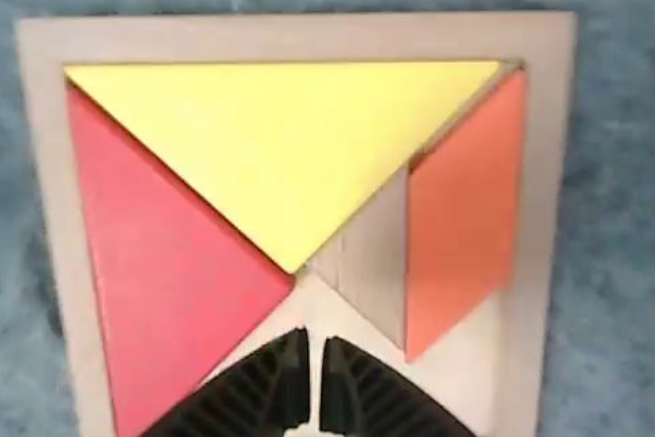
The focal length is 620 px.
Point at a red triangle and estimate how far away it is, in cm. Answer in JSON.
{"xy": [164, 284], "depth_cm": 15.5}
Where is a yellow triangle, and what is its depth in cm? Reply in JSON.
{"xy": [287, 144], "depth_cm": 14.5}
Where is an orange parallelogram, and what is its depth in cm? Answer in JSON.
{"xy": [464, 226], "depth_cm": 14.8}
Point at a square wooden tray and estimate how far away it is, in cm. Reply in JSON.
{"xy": [295, 36], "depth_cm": 14.1}
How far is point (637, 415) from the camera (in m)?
0.170
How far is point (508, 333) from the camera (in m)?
0.156
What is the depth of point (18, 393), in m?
0.174
